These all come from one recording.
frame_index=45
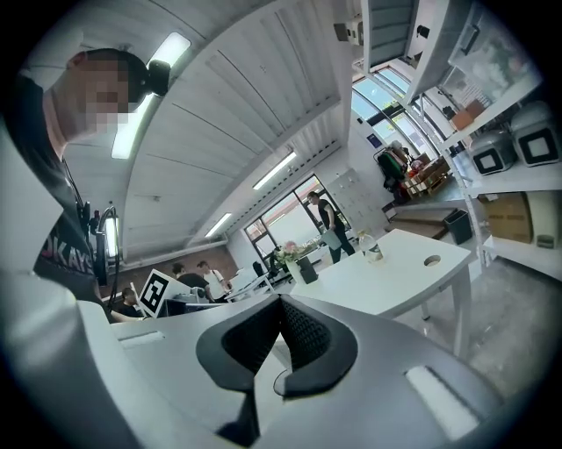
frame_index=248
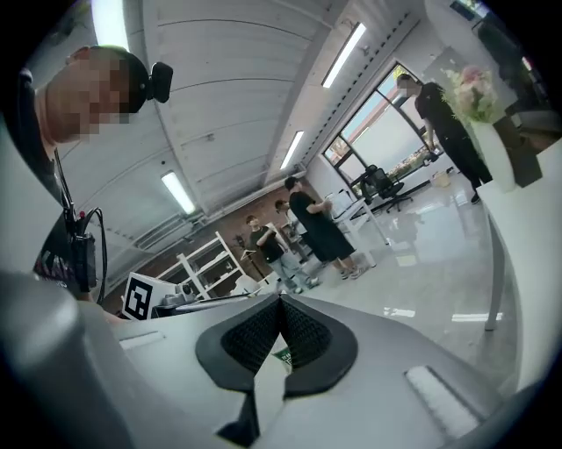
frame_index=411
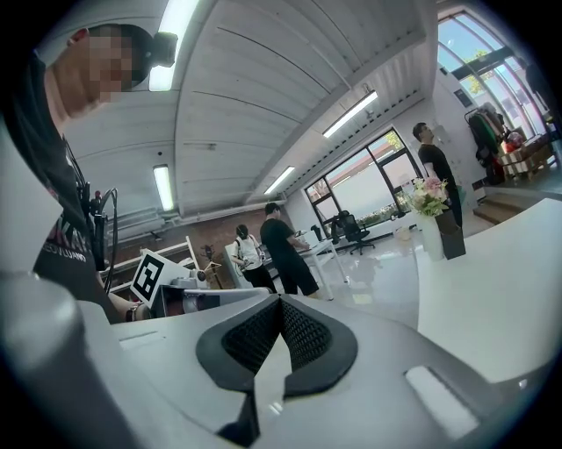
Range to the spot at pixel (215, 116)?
~1.33 m.

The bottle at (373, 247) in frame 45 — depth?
~0.47 m.

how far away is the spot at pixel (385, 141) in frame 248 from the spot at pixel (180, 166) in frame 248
~4.43 m.

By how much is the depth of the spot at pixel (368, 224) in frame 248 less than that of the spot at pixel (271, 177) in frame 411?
0.72 m.

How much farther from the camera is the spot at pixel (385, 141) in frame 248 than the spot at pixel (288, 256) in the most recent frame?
0.89 m.

